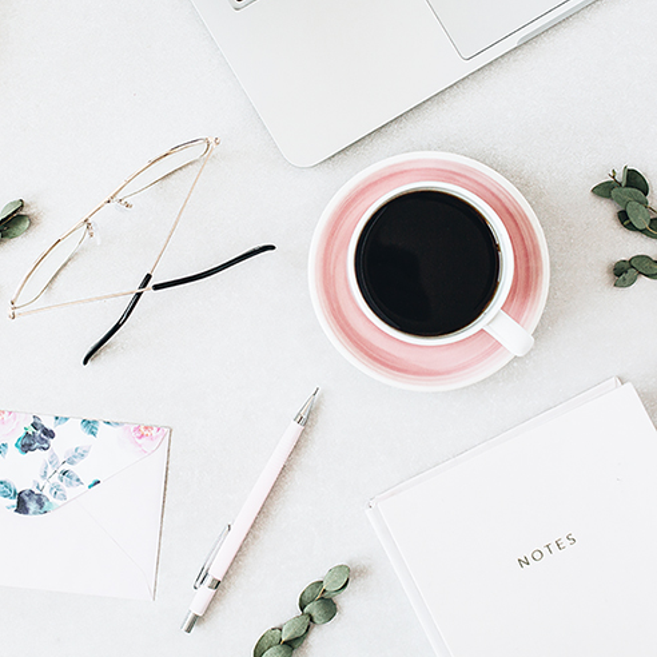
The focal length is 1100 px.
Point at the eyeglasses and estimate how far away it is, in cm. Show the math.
Location: (87, 231)
Edge pixels: (12, 317), (218, 143)
Size in pixels = sqrt((218 - 12)^2 + (317 - 143)^2) = 270 px
Physical size: about 14.8 cm
Depth = focal length * physical size / size in pixels = 1100 * 14.8 / 270 = 60.3 cm
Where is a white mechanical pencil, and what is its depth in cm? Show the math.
Location: (243, 521)
Edge pixels: (182, 628), (315, 390)
Size in pixels = sqrt((315 - 182)^2 + (628 - 390)^2) = 273 px
Physical size: about 14.8 cm
Depth = focal length * physical size / size in pixels = 1100 * 14.8 / 273 = 59.6 cm
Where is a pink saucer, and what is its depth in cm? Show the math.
Location: (382, 342)
Edge pixels: (339, 350), (518, 192)
Size in pixels = sqrt((518 - 339)^2 + (350 - 192)^2) = 239 px
Physical size: about 12.5 cm
Depth = focal length * physical size / size in pixels = 1100 * 12.5 / 239 = 57.5 cm
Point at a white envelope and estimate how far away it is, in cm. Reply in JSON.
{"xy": [31, 544], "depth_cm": 60.9}
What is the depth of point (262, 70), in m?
0.576
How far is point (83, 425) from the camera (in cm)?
60.7
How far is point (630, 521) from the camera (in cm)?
58.2
